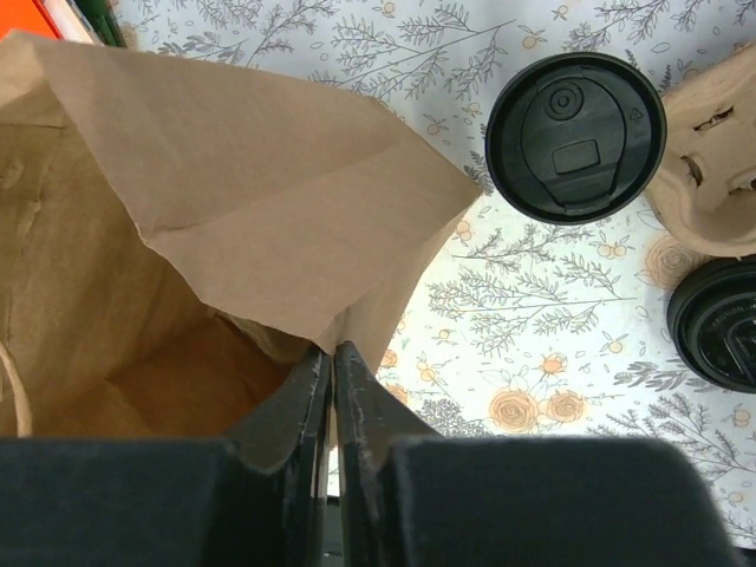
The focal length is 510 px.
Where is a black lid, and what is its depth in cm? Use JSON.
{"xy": [577, 121], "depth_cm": 25.7}
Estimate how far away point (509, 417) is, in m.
0.440
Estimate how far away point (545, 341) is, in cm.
41.3
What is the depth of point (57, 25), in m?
0.438
